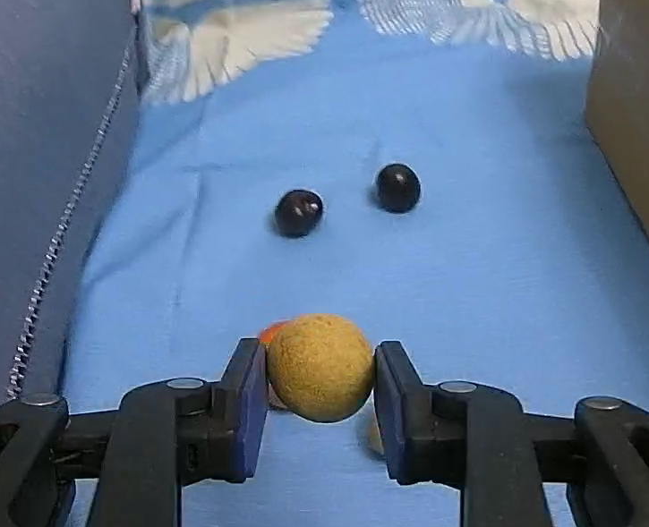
For this image, determine the depth of point x=339, y=433. A rough figure will do. -> Around 283 mm.
how much further back is point x=217, y=216 compared to point x=26, y=51
A rough figure will do. -> Around 70 mm.
Estimate the true distance between point x=98, y=299 and point x=217, y=216. A rough figure will do. -> Around 90 mm.
Tell me the distance from the viewpoint to point x=315, y=30. A rough figure will do. -> Around 561 mm.
distance point x=198, y=168 and point x=183, y=157
A rough figure will do. -> Around 17 mm.
the depth at point x=98, y=299? A rough figure will do. -> Around 340 mm.
